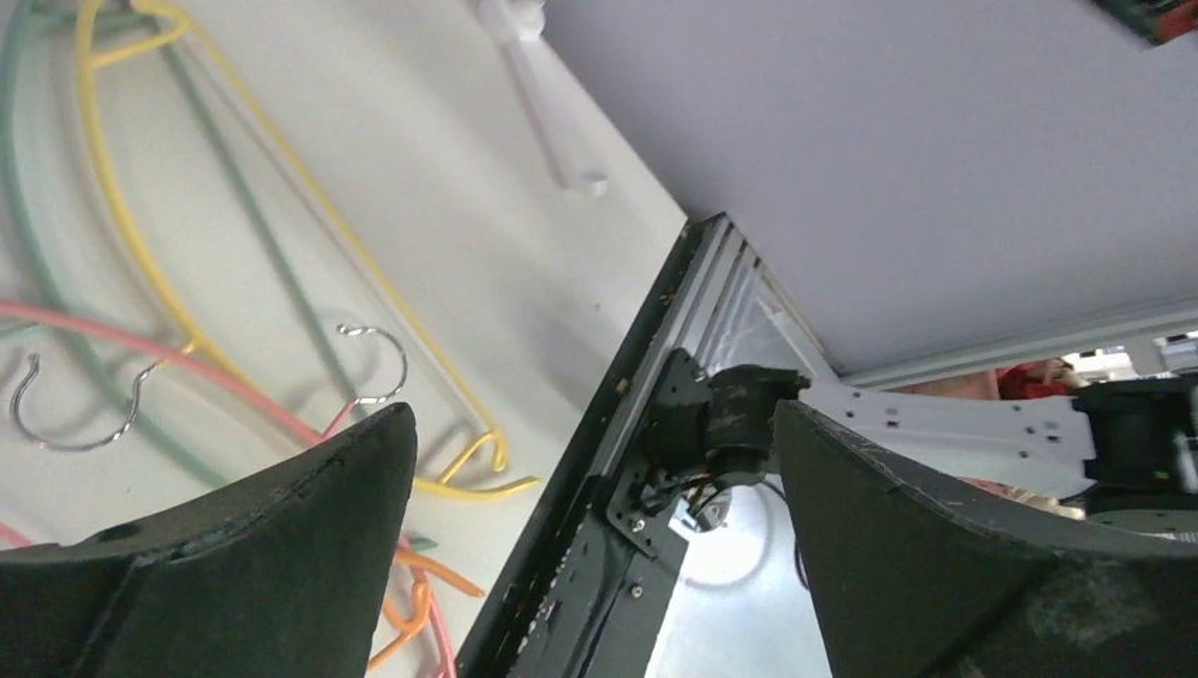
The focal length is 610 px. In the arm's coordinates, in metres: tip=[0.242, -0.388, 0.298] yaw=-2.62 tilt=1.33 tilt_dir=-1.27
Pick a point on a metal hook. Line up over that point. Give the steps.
Metal hook: at (36, 438)
Spot straight below the gripper: (280, 506)
Error right in the image ≈ -0.115 m
Error up in the image ≈ 0.025 m
Image right, in the arm's axes = (cos(yaw), sin(yaw)) = (cos(-2.62), sin(-2.62)) = (-0.867, -0.498)
Image up, in the arm's axes = (-sin(yaw), cos(yaw)) = (0.498, -0.867)
Move = error right × image right + error up × image up = -0.115 × (-0.867, -0.498) + 0.025 × (0.498, -0.867) = (0.112, 0.036) m
Goal = tip + move = (0.242, -0.388) + (0.112, 0.036) = (0.354, -0.352) m
Distance to move = √(0.112² + 0.036²) = 0.118 m
Lined up before the move (within 0.02 m)? 0.118 ≥ 0.02, so no
